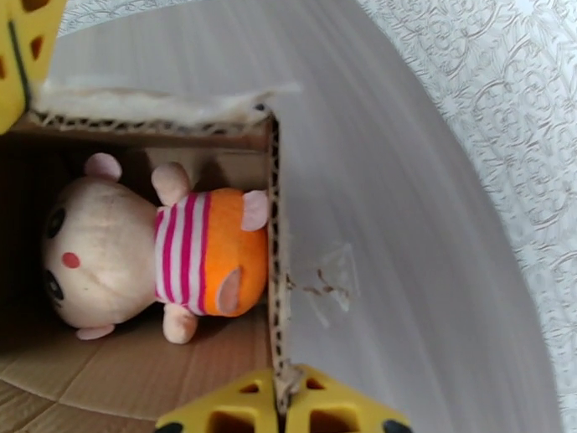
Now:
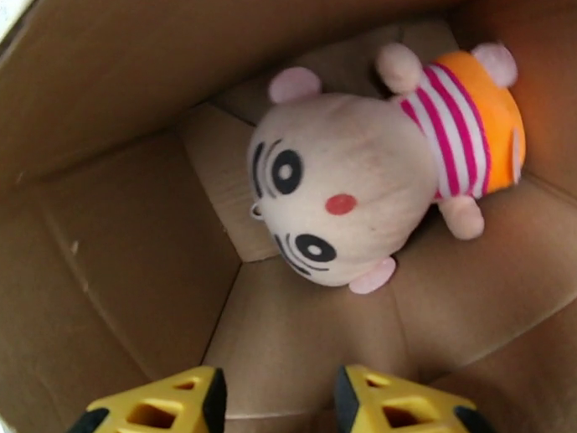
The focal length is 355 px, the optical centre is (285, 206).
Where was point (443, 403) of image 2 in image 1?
on the gripper
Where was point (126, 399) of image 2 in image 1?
on the gripper
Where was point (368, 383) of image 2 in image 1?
on the gripper
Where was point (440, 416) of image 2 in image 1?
on the gripper
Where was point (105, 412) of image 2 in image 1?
on the gripper
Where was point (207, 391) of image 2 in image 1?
on the gripper
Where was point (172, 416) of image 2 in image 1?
on the gripper
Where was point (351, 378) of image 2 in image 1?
on the gripper
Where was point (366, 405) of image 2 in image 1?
on the gripper
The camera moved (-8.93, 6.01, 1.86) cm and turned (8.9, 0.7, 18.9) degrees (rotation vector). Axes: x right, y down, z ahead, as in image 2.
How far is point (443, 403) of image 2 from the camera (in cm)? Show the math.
Same point in image 1: it moves with the camera, so can't triangulate
Depth by eye: about 6.3 cm
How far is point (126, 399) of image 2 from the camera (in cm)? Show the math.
Same point in image 1: it moves with the camera, so can't triangulate
Depth by eye: about 6.5 cm
